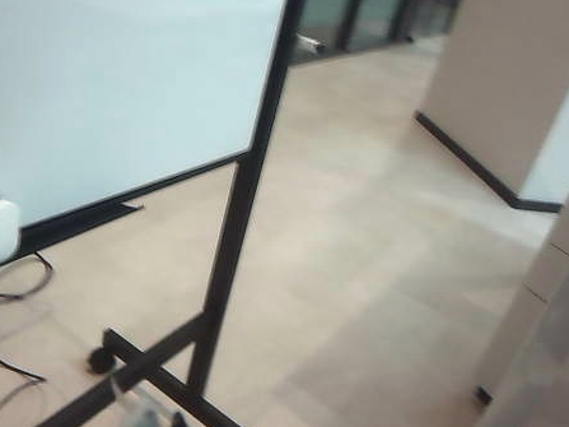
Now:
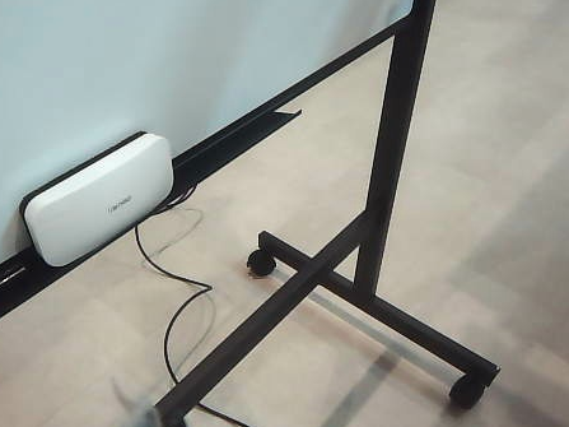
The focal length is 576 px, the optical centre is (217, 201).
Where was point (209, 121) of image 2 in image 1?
[59, 201]
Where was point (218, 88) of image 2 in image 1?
[71, 174]
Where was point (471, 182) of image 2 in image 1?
[303, 307]
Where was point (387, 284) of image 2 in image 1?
[217, 393]
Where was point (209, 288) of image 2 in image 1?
[42, 381]
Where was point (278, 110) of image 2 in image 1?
[123, 203]
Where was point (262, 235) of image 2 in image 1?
[107, 332]
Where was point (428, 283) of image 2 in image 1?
[254, 394]
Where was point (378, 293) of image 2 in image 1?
[204, 396]
